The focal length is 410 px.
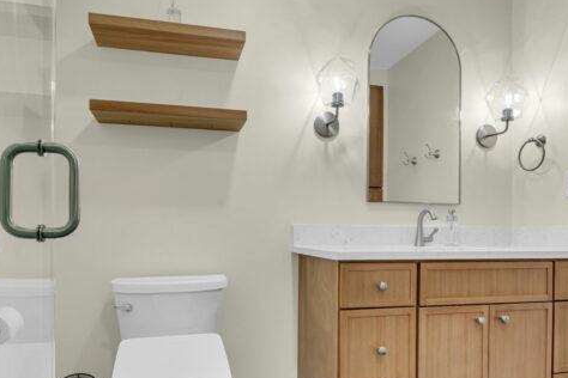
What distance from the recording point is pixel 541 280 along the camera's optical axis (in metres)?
1.63

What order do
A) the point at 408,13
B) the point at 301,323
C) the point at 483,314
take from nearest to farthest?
the point at 483,314, the point at 301,323, the point at 408,13

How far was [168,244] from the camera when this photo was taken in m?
1.79

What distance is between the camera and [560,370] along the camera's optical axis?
63.5 inches

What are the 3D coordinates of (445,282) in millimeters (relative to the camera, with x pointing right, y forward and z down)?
(606, 1527, 359)

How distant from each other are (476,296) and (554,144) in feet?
3.33

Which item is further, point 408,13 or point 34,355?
point 408,13

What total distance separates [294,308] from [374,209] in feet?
2.08

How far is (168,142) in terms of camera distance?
183 centimetres

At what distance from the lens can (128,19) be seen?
1.68 m

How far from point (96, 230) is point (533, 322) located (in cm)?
183

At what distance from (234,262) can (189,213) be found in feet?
0.99

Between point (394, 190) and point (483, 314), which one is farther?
point (394, 190)

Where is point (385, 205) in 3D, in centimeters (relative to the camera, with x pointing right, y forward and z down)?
(51, 210, 9)

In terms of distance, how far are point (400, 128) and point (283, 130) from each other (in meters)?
0.62

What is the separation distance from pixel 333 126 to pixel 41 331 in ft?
4.83

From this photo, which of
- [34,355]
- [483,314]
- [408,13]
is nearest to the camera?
[34,355]

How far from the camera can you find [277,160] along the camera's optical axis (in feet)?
6.43

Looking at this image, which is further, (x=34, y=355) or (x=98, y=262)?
(x=98, y=262)

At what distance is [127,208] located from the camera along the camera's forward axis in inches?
69.3

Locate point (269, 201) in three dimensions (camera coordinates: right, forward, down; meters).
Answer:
(-0.07, 1.93, 0.07)

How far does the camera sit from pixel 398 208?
211 centimetres

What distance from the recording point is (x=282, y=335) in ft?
6.18
